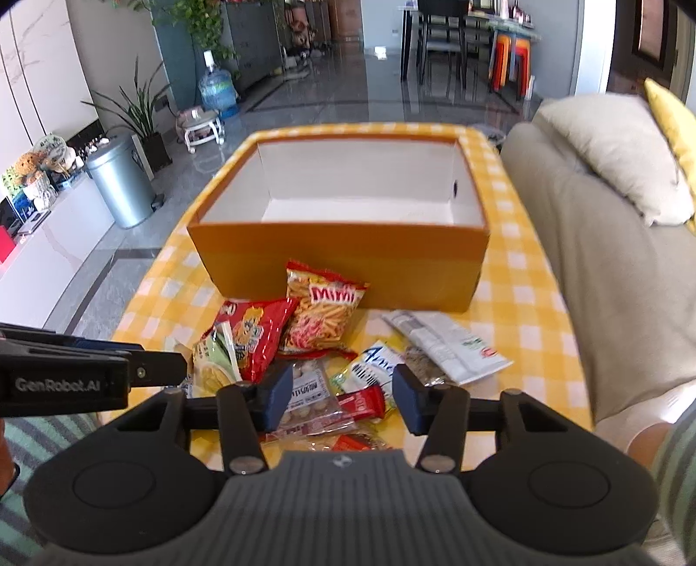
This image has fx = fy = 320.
Estimate depth: the metal bin @ 122,186. In mm, please. 1143 mm or so.
Any idea how far the metal bin @ 122,186 is from the empty orange box @ 339,261 in mm? Best guess: 1354 mm.
I'd like the distance from the camera to the white packet @ 448,343. In mm, please. Maybe 278 mm.
Is it the Mimi bag @ 324,314 or the beige sofa @ 609,270 that's farther from the camera? Probably the beige sofa.
Please report the distance between the lens and the red bar @ 360,402. In mm, please. 267 mm, roughly.
